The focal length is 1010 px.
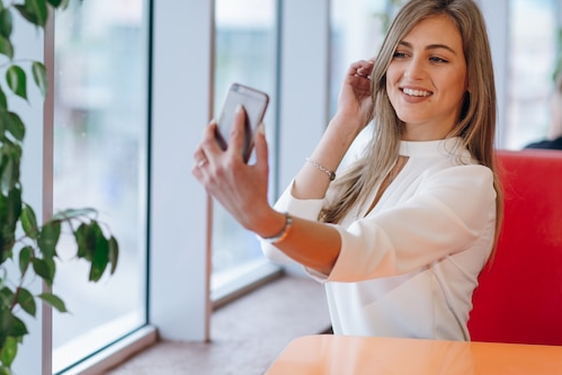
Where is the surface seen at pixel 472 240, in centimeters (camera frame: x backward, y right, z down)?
(-204, 38, 11)

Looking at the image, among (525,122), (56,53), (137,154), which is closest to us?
(56,53)

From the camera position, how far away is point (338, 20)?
6836 mm

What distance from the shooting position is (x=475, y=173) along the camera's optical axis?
2075 millimetres

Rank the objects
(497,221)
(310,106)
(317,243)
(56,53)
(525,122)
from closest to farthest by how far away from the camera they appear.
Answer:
(317,243) → (497,221) → (56,53) → (310,106) → (525,122)

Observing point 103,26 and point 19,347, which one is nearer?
point 19,347

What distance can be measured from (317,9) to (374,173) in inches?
153

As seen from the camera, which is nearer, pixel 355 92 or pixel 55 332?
pixel 355 92

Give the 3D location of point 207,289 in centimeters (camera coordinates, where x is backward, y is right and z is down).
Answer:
(-440, -32, 45)

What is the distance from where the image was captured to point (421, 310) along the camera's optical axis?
6.88ft

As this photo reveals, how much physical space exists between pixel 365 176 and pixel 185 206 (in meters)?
2.19

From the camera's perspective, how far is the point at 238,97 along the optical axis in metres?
1.56

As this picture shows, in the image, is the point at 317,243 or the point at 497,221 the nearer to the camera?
the point at 317,243

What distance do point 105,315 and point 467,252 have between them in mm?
2448

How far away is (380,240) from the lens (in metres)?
1.84

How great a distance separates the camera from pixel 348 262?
177 centimetres

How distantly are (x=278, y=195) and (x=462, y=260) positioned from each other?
416 centimetres

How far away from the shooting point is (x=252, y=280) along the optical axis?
18.6 ft

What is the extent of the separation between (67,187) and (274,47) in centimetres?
262

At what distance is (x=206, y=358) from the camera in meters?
4.08

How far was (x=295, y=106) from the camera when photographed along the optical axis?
6.15 m

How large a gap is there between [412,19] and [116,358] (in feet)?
7.41

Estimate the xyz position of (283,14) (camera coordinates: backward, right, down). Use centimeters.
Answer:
(-611, 1, -104)
